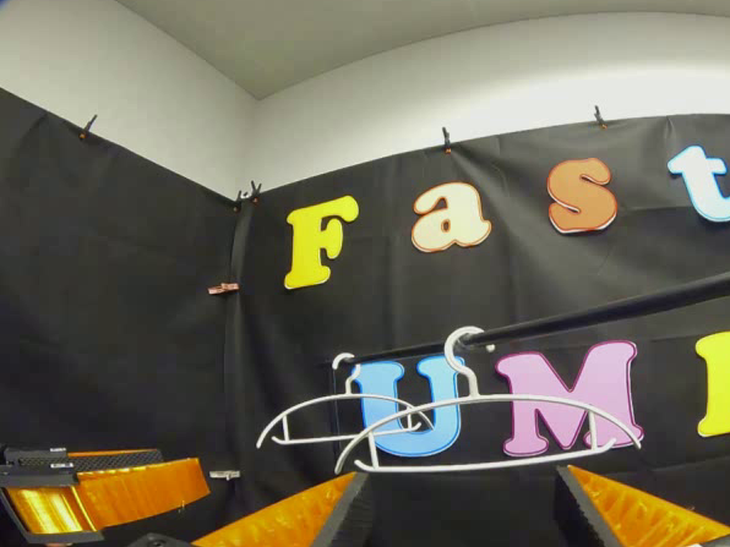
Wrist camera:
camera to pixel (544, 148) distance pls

1.046m.

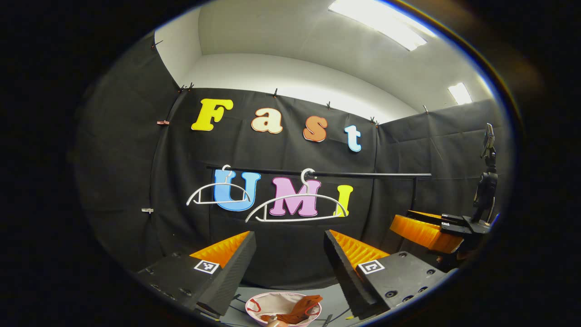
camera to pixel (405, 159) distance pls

0.812m.

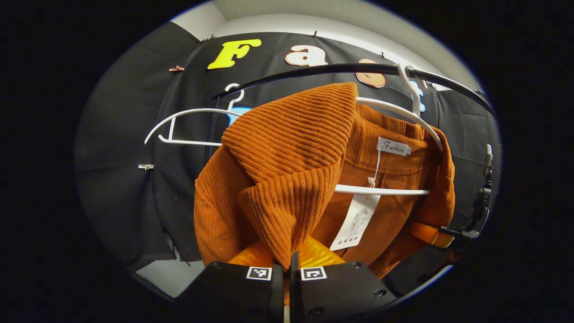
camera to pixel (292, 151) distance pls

0.080m.

